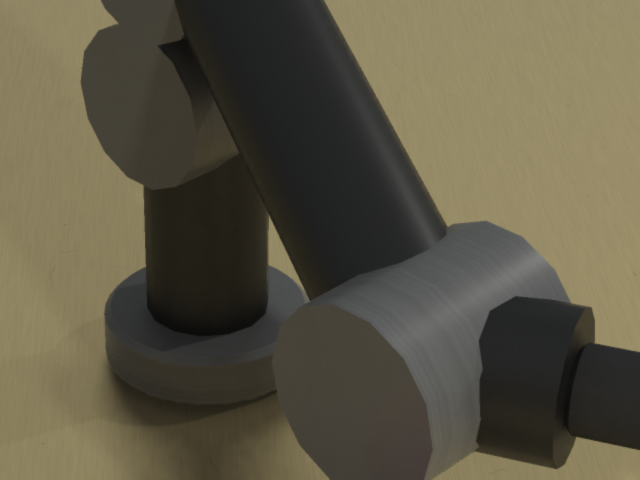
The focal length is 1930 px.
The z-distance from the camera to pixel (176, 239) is 113.1 centimetres.
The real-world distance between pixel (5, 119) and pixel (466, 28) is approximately 41.0 centimetres.
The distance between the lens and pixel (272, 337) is 116.1 centimetres.
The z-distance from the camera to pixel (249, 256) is 114.5 centimetres.
